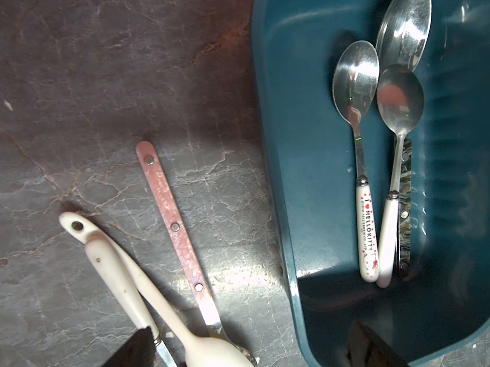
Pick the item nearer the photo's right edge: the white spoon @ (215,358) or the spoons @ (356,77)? The spoons.
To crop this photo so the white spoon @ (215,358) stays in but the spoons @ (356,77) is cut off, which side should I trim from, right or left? Right.
